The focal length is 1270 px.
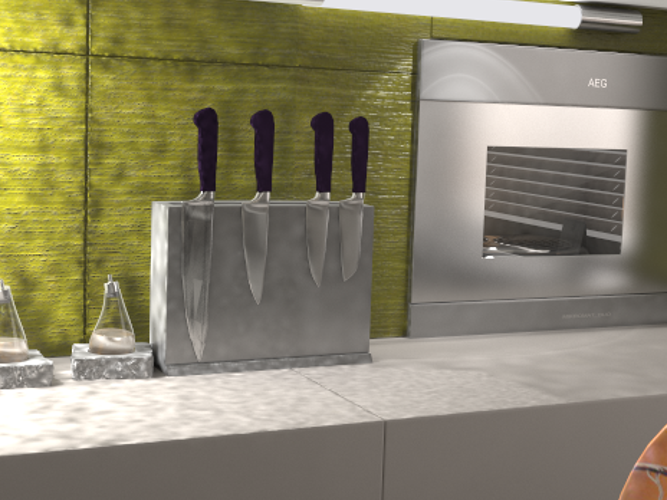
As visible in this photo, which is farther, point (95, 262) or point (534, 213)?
point (534, 213)

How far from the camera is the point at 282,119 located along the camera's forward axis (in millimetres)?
1891

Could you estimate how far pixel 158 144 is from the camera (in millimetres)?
1824

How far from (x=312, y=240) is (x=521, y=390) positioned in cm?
35

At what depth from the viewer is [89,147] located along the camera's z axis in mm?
1787

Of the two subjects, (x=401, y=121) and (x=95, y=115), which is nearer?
(x=95, y=115)

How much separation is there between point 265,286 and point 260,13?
1.33 ft

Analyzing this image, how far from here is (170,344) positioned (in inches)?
67.3

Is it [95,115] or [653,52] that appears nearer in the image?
[95,115]

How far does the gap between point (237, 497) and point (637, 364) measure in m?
0.70

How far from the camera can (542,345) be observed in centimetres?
197

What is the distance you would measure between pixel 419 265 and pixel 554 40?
435 millimetres

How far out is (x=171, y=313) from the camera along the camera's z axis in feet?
5.59

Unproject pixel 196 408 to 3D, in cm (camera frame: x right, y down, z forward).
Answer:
(-16, 19, 153)

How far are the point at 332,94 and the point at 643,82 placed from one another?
56cm

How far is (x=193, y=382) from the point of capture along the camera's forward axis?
167cm

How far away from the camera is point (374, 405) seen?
1562mm

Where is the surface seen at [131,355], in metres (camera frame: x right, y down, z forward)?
(-0.26, 0.14, 1.69)

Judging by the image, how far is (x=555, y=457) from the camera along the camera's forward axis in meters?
1.60

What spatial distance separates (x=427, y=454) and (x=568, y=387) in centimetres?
27

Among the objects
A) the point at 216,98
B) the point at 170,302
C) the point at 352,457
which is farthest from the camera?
the point at 216,98

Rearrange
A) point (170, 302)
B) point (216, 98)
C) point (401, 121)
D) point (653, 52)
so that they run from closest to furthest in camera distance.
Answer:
point (170, 302)
point (216, 98)
point (401, 121)
point (653, 52)

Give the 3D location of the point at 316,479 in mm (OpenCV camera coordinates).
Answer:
(-18, 261, 1467)
